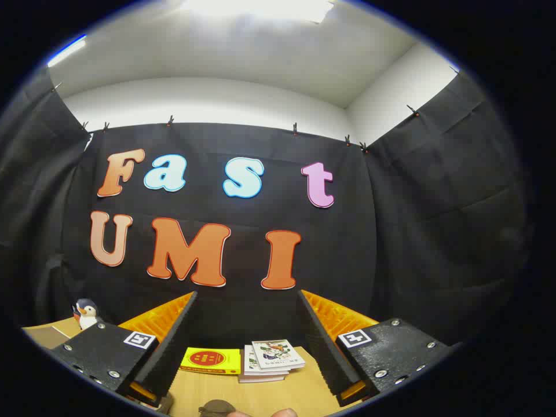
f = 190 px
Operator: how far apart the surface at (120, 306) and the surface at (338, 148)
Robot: around 172.3 centimeters
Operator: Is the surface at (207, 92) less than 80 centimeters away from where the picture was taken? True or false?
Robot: false
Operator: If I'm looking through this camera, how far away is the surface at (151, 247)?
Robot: around 71.8 centimeters
